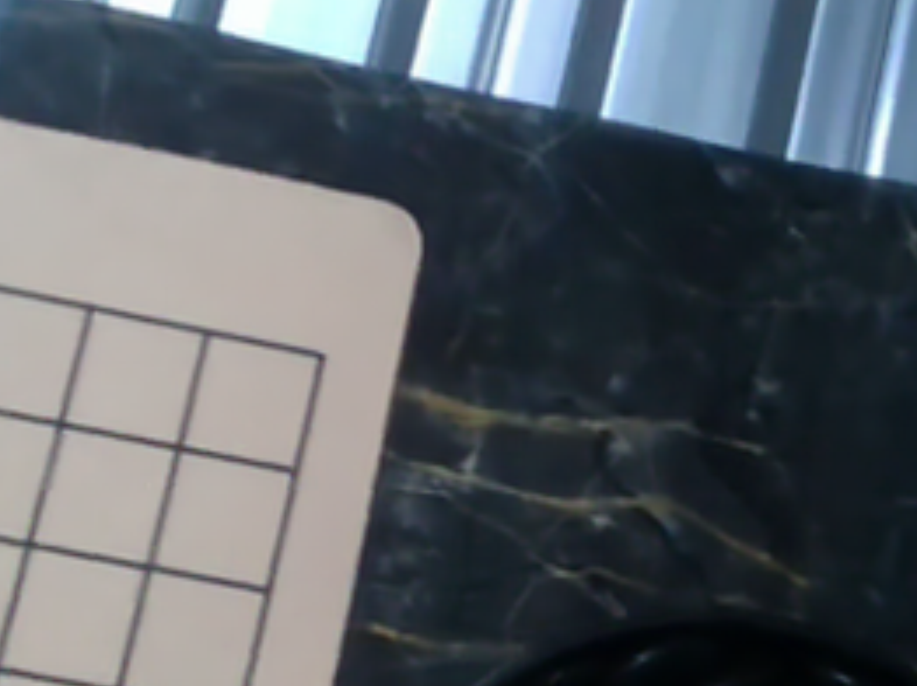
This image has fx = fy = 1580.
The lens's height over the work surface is 30.6 centimeters.
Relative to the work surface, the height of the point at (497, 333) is 0.0 centimeters.
